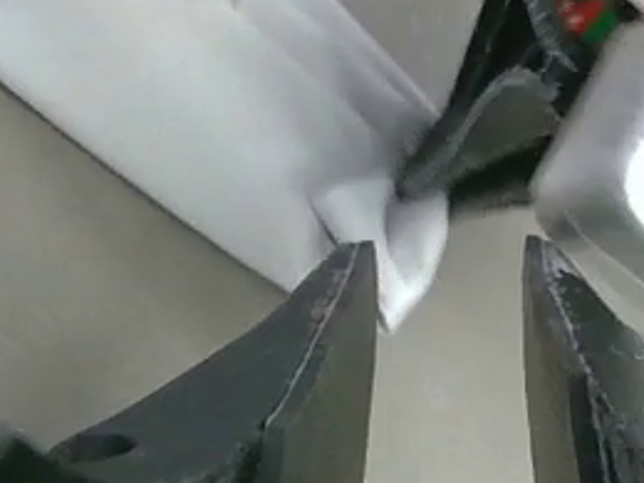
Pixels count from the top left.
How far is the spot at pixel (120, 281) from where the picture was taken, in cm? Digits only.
25.1
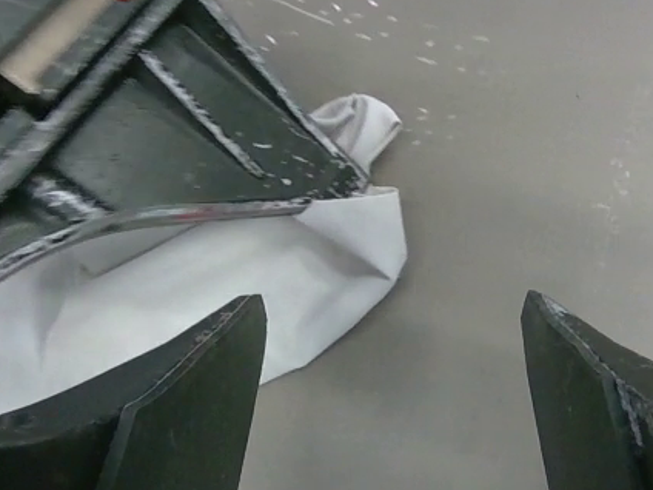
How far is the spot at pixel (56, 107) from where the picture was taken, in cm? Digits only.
13.7
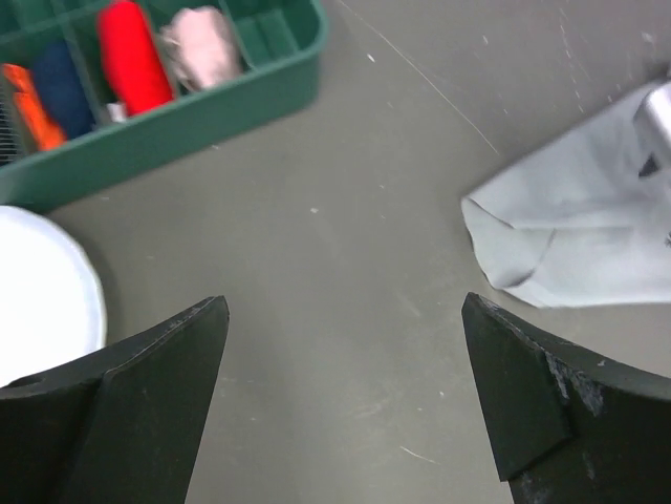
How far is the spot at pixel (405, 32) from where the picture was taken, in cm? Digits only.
39.5
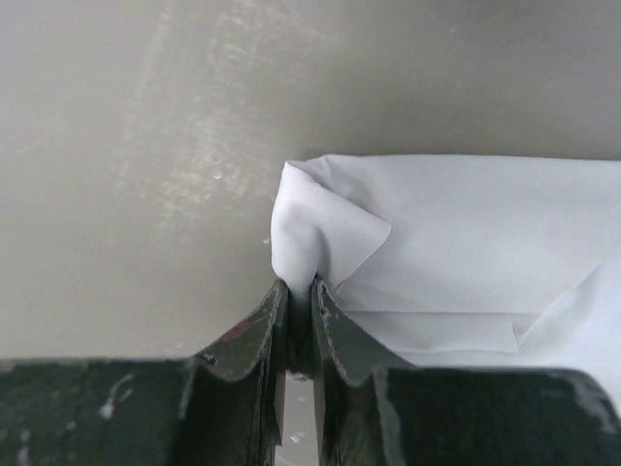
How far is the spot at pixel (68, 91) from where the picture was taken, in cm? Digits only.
13.2
